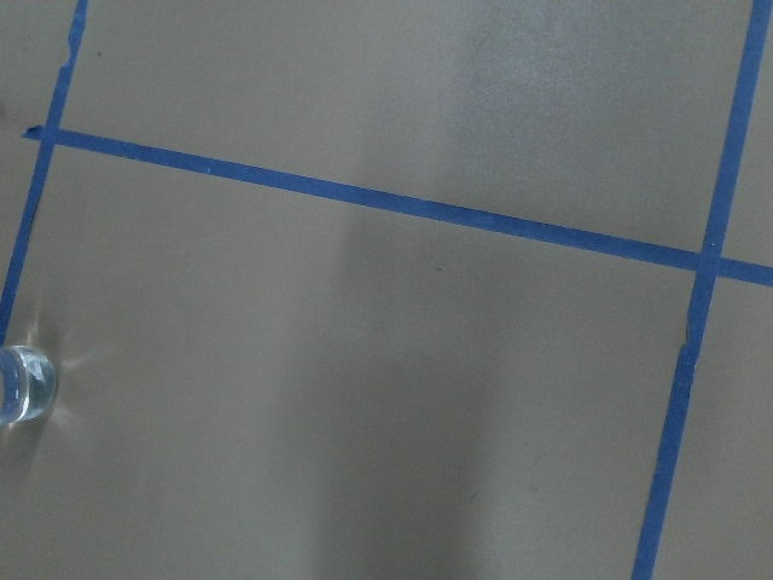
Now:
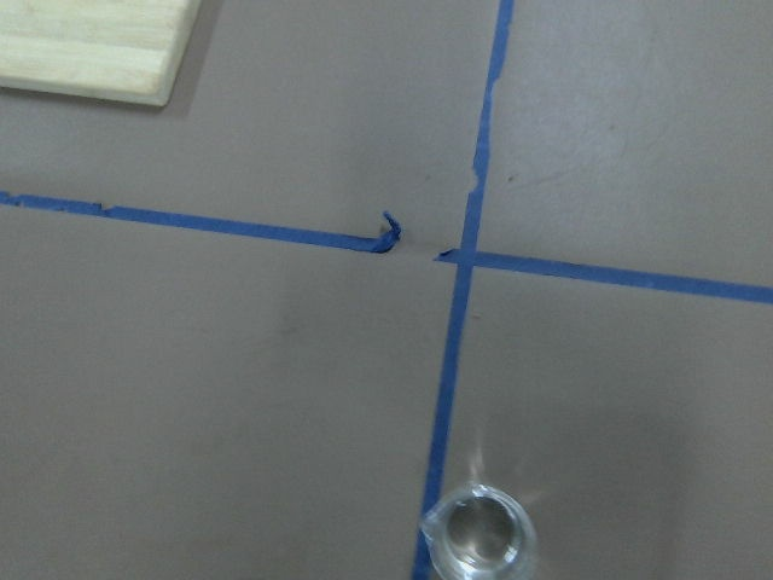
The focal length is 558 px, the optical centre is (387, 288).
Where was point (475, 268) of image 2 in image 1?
[56, 147]
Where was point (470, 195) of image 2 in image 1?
[61, 69]
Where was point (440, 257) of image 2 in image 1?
[27, 134]
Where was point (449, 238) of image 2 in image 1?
[37, 114]
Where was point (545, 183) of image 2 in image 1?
[130, 60]
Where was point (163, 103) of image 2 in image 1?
out of view
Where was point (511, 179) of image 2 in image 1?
[100, 55]
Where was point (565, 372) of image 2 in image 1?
[119, 252]
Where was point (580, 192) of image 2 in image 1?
[160, 73]
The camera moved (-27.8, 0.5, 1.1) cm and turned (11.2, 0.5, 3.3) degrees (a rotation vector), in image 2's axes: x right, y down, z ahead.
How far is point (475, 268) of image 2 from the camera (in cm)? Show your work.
Same point in image 1: (56, 147)
Lens distortion: small
Corrected for the turn = (56, 147) rotated by (-11.2, -0.5, -3.3) degrees = (54, 277)
Parallax in x = 54 - 475 = -421 px
Pixels from centre = 54 - 387 = -333 px
Depth = (focal length * move right - pixels from centre * move ahead) / parallax = (558 * (-27.8) - (-333) * 1.1) / (-421) = (-15512.4 - (-366.3)) / (-421) = -15146.1 / (-421) = 36.0 cm
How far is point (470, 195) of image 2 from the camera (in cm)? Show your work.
Same point in image 1: (61, 69)
Lens distortion: small
Corrected for the turn = (61, 69) rotated by (-11.2, -0.5, -3.3) degrees = (63, 204)
Parallax in x = 63 - 470 = -407 px
Pixels from centre = 63 - 387 = -324 px
Depth = (focal length * move right - pixels from centre * move ahead) / parallax = (558 * (-27.8) - (-324) * 1.1) / (-407) = (-15512.4 - (-356.4)) / (-407) = -15156 / (-407) = 37.2 cm
